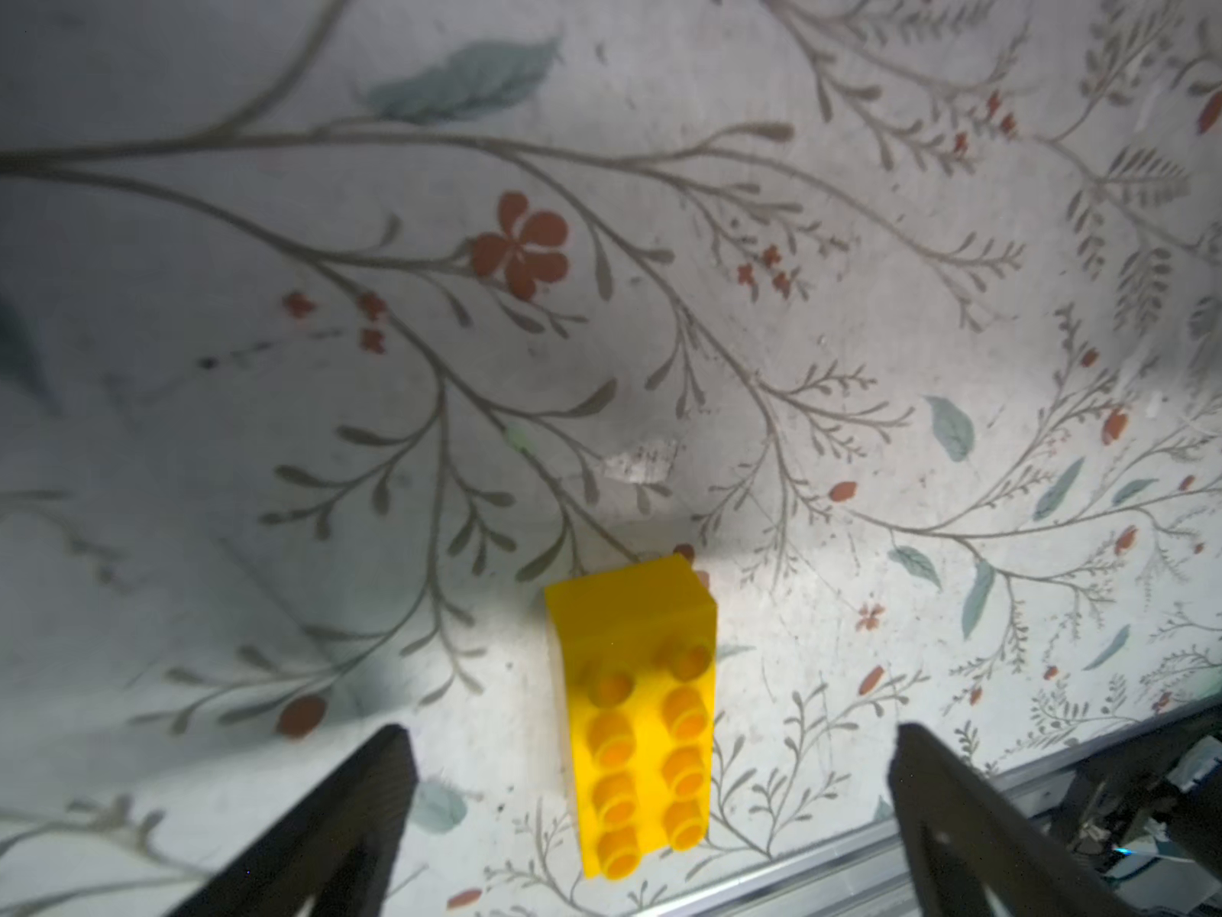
- viewer distance to the tabletop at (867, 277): 110 mm.
- grip width for the yellow brick: 30 mm.
- depth reading for the yellow brick: 101 mm.
- the tabletop → the yellow brick at (638, 716) length: 97 mm.
